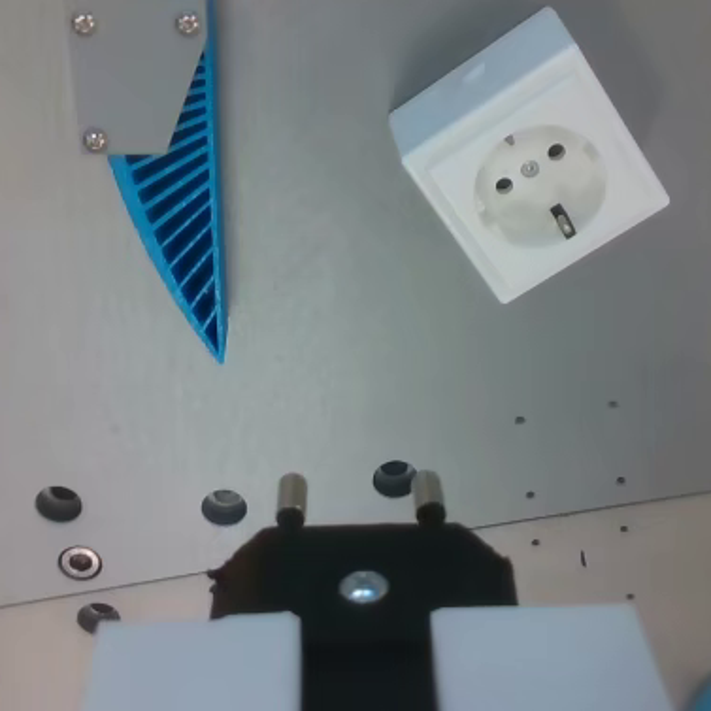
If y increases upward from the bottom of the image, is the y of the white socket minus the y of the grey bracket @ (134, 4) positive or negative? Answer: negative
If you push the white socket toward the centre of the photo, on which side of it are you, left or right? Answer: right
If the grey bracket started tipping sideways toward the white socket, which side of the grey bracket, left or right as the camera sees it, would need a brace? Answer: right
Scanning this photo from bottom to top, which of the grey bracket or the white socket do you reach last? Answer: the grey bracket
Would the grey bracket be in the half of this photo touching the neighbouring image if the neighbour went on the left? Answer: yes
